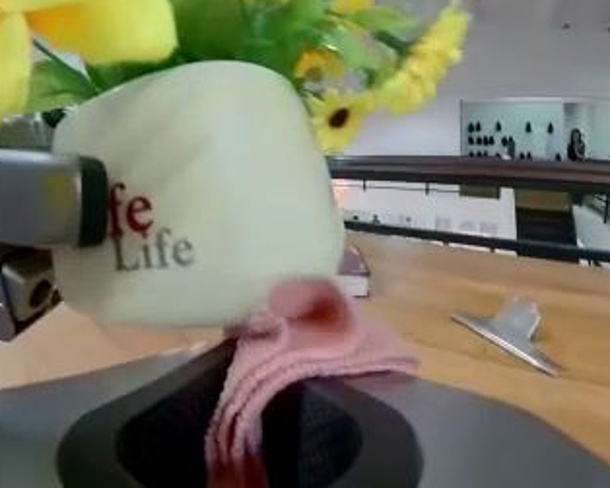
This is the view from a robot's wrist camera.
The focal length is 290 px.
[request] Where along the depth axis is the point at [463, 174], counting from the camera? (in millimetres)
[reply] 796
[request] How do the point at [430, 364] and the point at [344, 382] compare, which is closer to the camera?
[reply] point at [344, 382]
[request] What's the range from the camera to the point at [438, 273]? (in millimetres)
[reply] 617
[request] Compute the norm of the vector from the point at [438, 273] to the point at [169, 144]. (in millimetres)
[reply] 640
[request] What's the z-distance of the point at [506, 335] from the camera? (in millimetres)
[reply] 388
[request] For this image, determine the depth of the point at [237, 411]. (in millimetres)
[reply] 80
